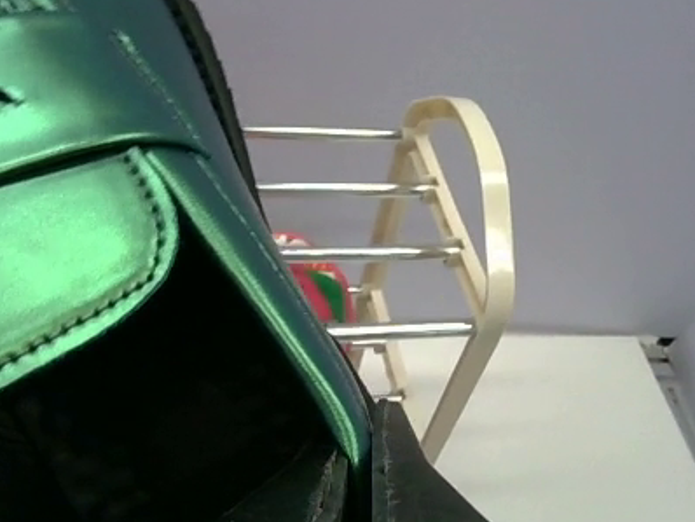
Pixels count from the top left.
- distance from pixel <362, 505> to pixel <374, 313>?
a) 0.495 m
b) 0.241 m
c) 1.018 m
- a
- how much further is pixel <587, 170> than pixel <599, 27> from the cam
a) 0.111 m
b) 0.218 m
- a
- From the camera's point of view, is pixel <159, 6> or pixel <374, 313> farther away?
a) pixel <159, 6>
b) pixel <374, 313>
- b
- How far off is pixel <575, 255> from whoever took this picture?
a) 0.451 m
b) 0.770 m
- b
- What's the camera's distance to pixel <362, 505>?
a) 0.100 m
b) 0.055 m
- a
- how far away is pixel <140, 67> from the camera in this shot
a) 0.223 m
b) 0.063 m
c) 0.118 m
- c
